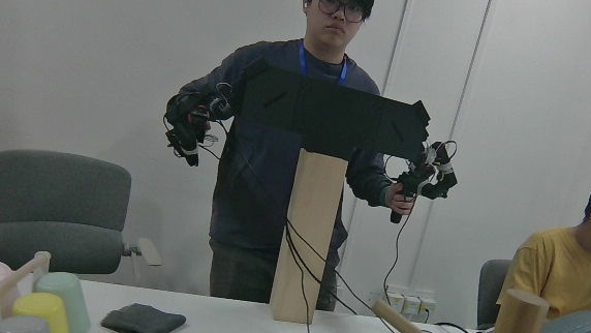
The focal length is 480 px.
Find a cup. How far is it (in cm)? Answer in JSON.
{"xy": [60, 283], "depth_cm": 68.5}
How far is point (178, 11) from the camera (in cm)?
214.4
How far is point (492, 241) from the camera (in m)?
2.812
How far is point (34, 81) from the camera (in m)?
2.082
